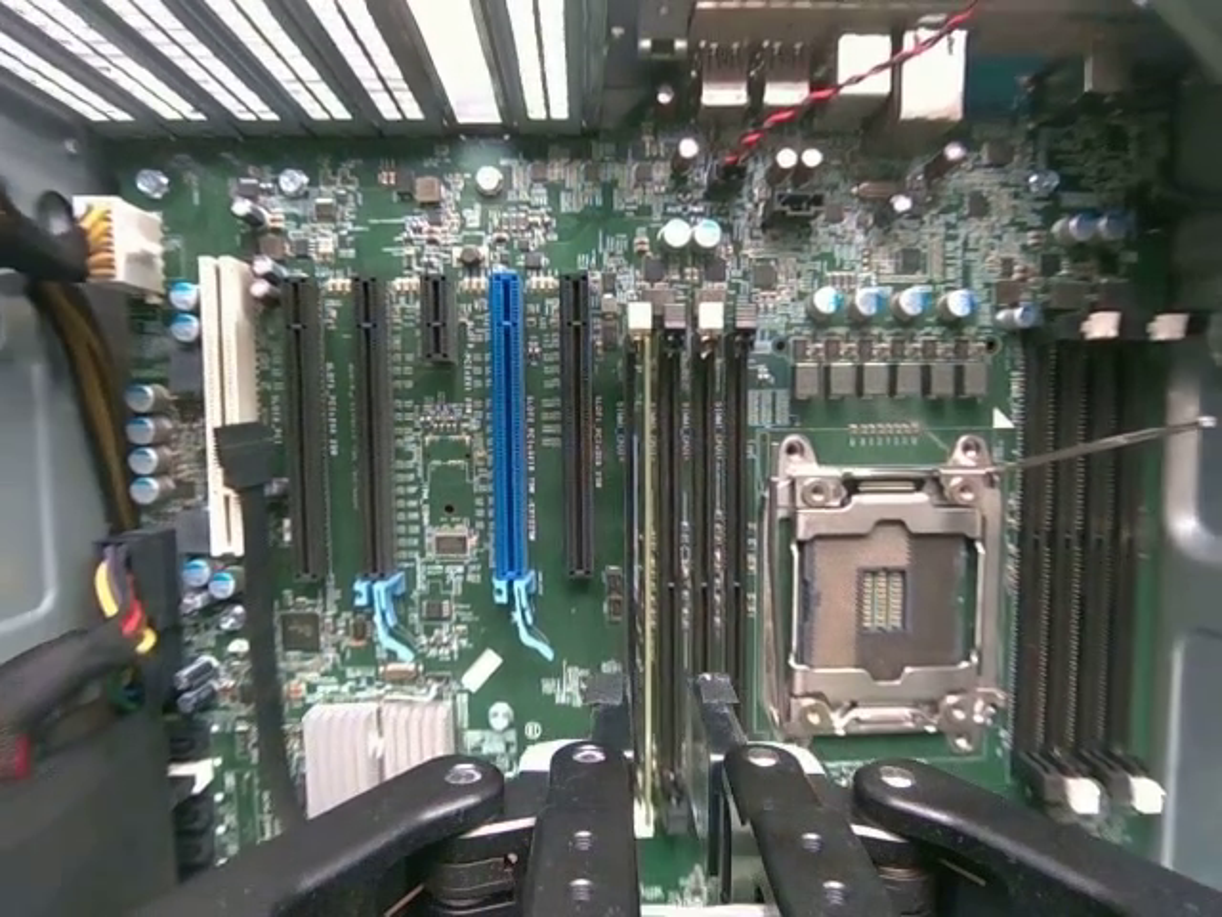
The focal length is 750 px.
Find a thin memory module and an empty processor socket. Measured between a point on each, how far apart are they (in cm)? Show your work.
Thin memory module: at (648, 574), depth ~ 23.4 cm
Empty processor socket: at (879, 593), depth ~ 23.8 cm
Difference across the image ~ 7.4 cm
Depth difference = 23.8 - 23.4 = 0.4 cm
Total distance = sqrt(difference across the image**2 + depth difference**2) = sqrt(7.4**2 + 0.4**2) = 7.4 cm
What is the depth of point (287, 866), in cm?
7.8
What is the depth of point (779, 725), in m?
0.239
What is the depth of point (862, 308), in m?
0.227
